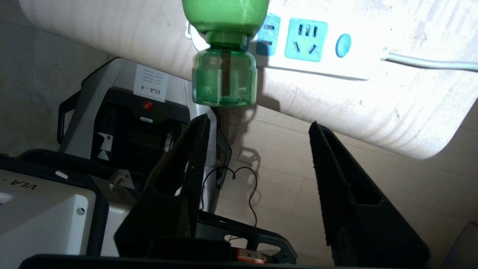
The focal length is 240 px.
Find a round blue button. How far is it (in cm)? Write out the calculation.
Position in the image: (342, 47)
Opposite edges: (340, 57), (346, 33)
Apparent span = sqrt((346 - 340)**2 + (57 - 33)**2) = 25 px
True span ~ 2.0 cm
Distance from the camera = focal length * true span / apparent span = 240 * 2.0 / 25 = 19.2 cm
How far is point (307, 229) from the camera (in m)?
1.147
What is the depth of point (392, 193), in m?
1.097
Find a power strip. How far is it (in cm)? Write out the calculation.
Position in the image: (307, 41)
Opposite edges: (313, 72), (321, 14)
Apparent span = sqrt((321 - 313)**2 + (72 - 14)**2) = 59 px
True span ~ 4.8 cm
Distance from the camera = focal length * true span / apparent span = 240 * 4.8 / 59 = 19.5 cm
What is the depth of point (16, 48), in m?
0.999
